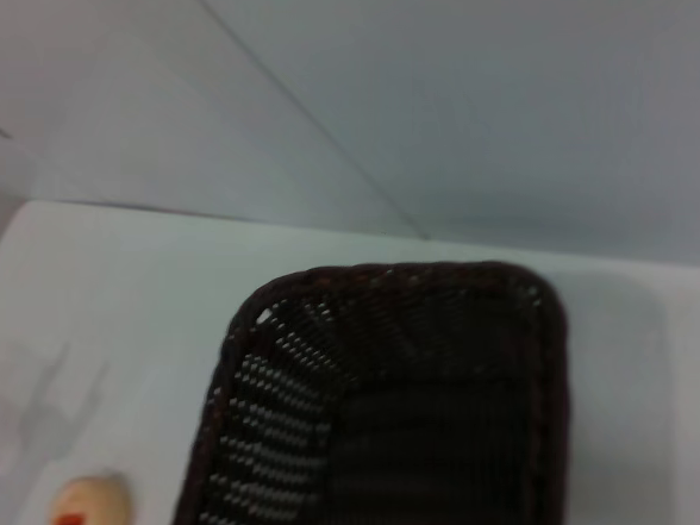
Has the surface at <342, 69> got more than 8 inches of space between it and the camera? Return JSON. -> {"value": true}
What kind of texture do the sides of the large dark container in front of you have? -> Woven, with small gaps
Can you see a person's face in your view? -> No
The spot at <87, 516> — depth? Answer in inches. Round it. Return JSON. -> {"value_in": 20}
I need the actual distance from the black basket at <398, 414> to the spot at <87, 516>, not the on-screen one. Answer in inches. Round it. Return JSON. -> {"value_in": 9}
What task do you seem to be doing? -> I may be placing something into the dark basket, though no object being moved is clearly visible.
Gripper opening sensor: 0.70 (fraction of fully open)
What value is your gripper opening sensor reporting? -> 0.70 of fully open
